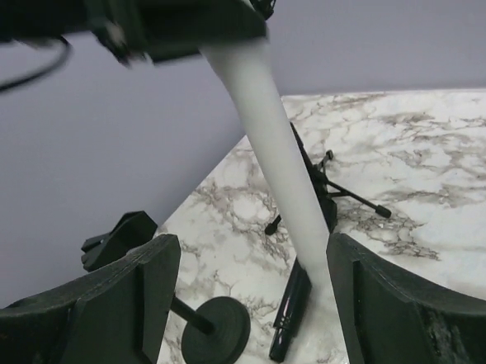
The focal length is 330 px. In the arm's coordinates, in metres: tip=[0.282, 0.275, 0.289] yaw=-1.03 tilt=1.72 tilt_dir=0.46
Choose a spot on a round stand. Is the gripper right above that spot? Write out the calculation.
Round stand: at (209, 354)
Going straight down, the gripper lands: below the picture
Gap right in the picture ≈ -0.208 m
Gap up in the picture ≈ 0.095 m
Picture right, in the arm's axes = (cos(yaw), sin(yaw)) = (cos(-1.03), sin(-1.03)) = (0.515, -0.857)
Picture up, in the arm's axes = (-sin(yaw), cos(yaw)) = (0.857, 0.515)
Move = gap right × picture right + gap up × picture up = -0.208 × (0.515, -0.857) + 0.095 × (0.857, 0.515) = (-0.026, 0.227) m
New position = tip + move = (0.282, 0.275) + (-0.026, 0.227) = (0.256, 0.502) m
Length of the move = √((-0.026)² + 0.227²) = 0.228 m
Lined up (within 0.02 m)? 0.228 ≥ 0.02, so no
